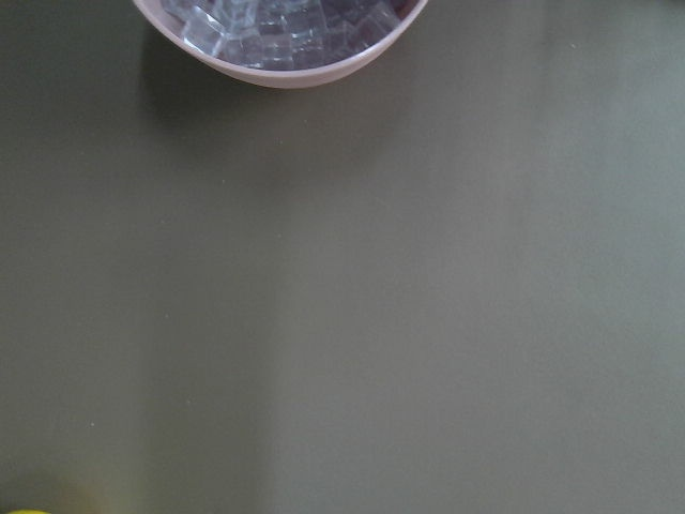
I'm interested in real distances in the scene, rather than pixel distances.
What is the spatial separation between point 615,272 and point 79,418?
412 millimetres

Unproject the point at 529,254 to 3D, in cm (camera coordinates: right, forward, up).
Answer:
(13.9, 37.2, 0.1)

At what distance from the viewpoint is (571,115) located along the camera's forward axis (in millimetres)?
374

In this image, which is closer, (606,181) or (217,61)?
(217,61)

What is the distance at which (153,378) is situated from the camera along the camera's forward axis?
360 millimetres

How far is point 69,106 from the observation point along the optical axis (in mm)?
360

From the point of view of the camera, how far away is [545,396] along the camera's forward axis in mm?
371

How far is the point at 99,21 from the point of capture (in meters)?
0.361

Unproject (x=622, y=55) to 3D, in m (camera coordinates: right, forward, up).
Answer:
(0.213, 0.377, 0.153)

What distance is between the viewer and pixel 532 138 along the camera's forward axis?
0.373 metres

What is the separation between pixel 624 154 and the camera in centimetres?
37.6

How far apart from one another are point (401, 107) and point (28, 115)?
0.273 m

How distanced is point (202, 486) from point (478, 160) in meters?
0.315

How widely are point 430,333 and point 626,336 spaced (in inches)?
5.90

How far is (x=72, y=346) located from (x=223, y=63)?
229mm

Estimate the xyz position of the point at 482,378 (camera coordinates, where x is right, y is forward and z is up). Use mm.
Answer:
(103, 369, -92)

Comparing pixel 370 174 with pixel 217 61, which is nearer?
pixel 217 61

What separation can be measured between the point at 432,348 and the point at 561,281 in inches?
4.32

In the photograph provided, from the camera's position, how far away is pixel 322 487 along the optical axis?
36.3cm

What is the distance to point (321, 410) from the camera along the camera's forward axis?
364 millimetres
